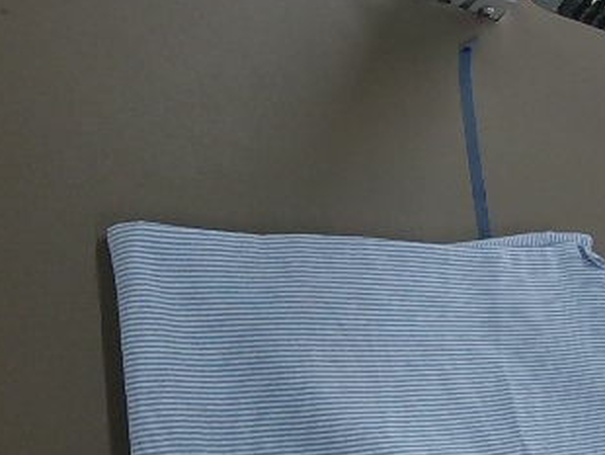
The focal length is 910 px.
Input: Can you tell how far the spot at pixel <381, 348> is from the camera in centimetres?
Output: 47 centimetres
Input: Can you tell how far the spot at pixel <61, 124> is from the camera in centimetres?
Output: 43 centimetres
Input: Can you tell how far the spot at pixel <94, 141> is from the camera in centimetres?
Output: 44 centimetres
Input: Can you tell how far the spot at pixel <430, 248> is from the camera in centimetres?
Output: 51 centimetres
